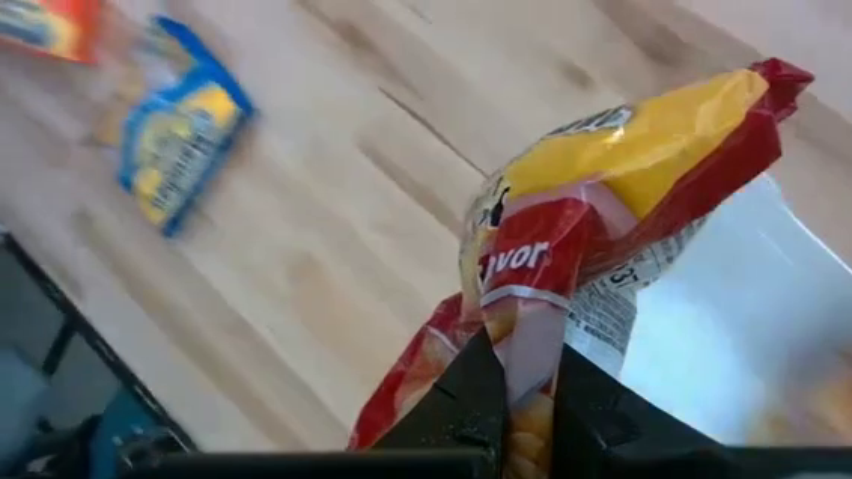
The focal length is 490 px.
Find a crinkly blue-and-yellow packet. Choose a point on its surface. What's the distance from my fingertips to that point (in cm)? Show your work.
Where the fingertips would meet: at (524, 352), depth ≈ 10.9 cm
Crinkly blue-and-yellow packet: at (190, 113), depth ≈ 36.7 cm
Forward = object depth − fingertip depth = 36.7 − 10.9 = 25.8 cm
Right of the fingertips ≈ -22.6 cm
Down from the fingertips ≈ -13.5 cm
Straight-line distance = √(forward² + right² + down²) = √(25.8² + (-22.6)² + (-13.5)²) = 36.9 cm
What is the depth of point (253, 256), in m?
0.398
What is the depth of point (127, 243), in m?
0.449
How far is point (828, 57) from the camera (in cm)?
25.1
